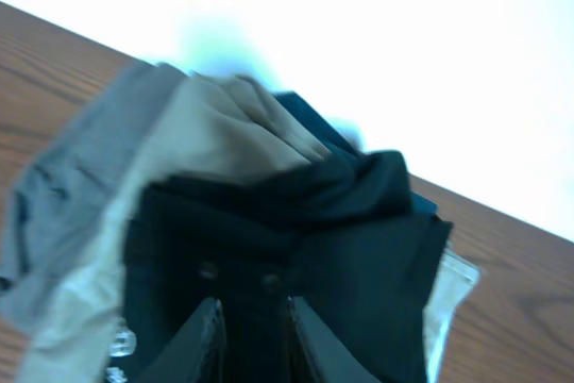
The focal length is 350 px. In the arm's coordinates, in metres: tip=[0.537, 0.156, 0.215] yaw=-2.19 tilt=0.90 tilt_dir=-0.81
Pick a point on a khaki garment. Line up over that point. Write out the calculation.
Khaki garment: pixel (224, 136)
Where the gripper would land: (189, 334)
Gap right in the picture ≈ 0.006 m
Gap up in the picture ≈ 0.132 m
Picture right, in the arm's axes = (cos(yaw), sin(yaw)) = (cos(-2.19), sin(-2.19)) = (-0.580, -0.814)
Picture up, in the arm's axes = (-sin(yaw), cos(yaw)) = (0.814, -0.580)
Move = gap right × picture right + gap up × picture up = 0.006 × (-0.580, -0.814) + 0.132 × (0.814, -0.580) = (0.104, -0.081) m
Target = tip + move = (0.537, 0.156) + (0.104, -0.081) = (0.641, 0.075) m
Length of the move = √(0.104² + (-0.081)²) = 0.132 m
Already lined up (within 0.02 m)? 0.132 ≥ 0.02, so no
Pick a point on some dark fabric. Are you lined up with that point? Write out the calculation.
Dark fabric: pixel (319, 235)
Where the gripper would land: (189, 334)
Gap right in the picture ≈ 0.069 m
Gap up in the picture ≈ 0.059 m
Picture right, in the arm's axes = (cos(yaw), sin(yaw)) = (cos(-2.19), sin(-2.19)) = (-0.580, -0.814)
Picture up, in the arm's axes = (-sin(yaw), cos(yaw)) = (0.814, -0.580)
Move = gap right × picture right + gap up × picture up = 0.069 × (-0.580, -0.814) + 0.059 × (0.814, -0.580) = (0.008, -0.090) m
Target = tip + move = (0.537, 0.156) + (0.008, -0.090) = (0.545, 0.066) m
Length of the move = √(0.008² + (-0.090)²) = 0.090 m
Lined up (within 0.02 m)? 0.090 ≥ 0.02, so no
